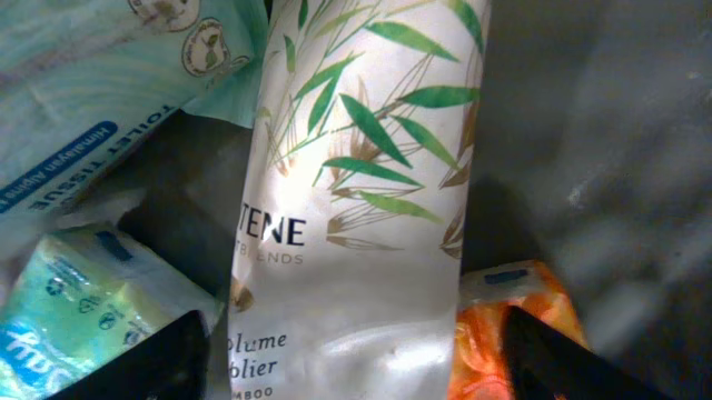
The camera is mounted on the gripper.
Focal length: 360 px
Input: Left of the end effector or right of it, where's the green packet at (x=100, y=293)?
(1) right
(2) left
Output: 2
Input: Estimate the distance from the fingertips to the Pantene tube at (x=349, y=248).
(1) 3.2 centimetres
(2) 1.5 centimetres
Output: 1
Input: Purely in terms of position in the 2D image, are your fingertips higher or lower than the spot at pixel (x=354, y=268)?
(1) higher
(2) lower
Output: 2
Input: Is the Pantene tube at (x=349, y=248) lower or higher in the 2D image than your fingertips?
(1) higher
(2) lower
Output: 1
